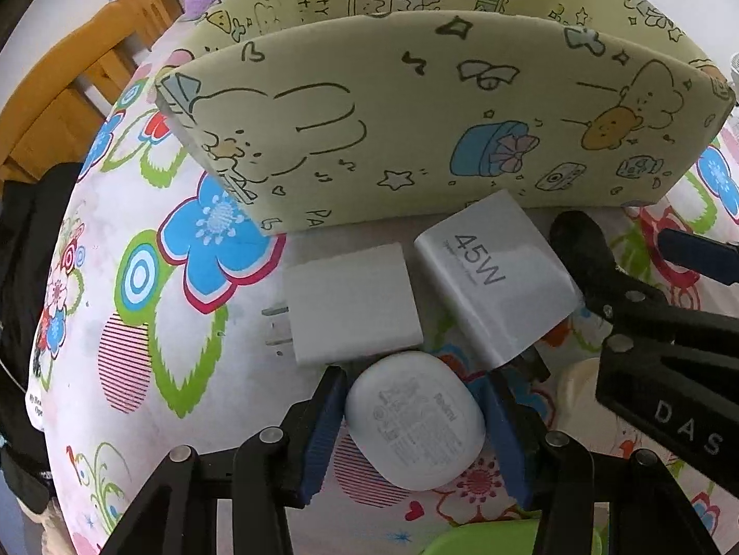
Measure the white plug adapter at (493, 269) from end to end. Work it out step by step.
Real span ≈ 5.4 cm
Endpoints: (457, 213), (539, 338)
Span in the image = √((539 - 457)² + (338 - 213)²) = 149 px
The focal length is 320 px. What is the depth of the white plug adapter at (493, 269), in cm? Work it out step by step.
Depth = focal length × real span / span in the image = 320 × 5.4 / 149 = 11.6 cm
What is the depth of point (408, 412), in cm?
10.1
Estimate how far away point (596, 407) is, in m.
0.114
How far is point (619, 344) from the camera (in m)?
0.068
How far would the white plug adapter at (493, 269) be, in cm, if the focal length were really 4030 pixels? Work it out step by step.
Depth = focal length × real span / span in the image = 4030 × 5.4 / 149 = 146.1 cm
